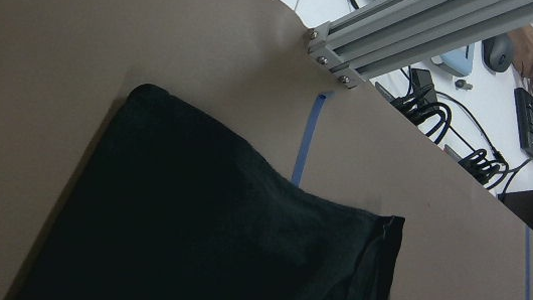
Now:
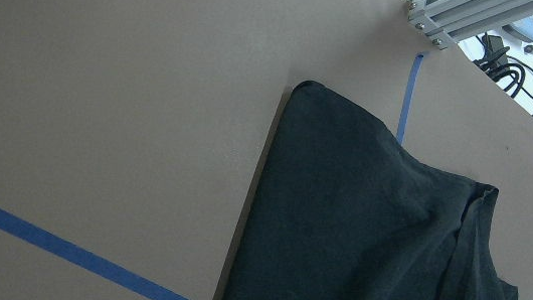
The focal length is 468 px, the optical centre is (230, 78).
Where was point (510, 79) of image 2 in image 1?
[437, 118]
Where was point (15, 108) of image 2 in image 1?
out of view
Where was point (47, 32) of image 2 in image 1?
out of view
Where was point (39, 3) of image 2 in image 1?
out of view
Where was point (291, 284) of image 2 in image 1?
out of view
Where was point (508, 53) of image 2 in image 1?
[437, 89]
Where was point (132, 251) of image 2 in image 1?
out of view
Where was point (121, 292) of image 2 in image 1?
out of view
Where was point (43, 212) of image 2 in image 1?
out of view
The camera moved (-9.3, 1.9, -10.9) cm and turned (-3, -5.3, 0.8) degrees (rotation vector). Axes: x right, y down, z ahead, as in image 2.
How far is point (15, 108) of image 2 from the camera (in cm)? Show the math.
In image 1: out of view, so can't triangulate
Depth by eye ~ 30.4 cm
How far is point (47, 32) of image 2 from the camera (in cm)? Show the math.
In image 1: out of view, so can't triangulate
Depth by eye ~ 32.8 cm
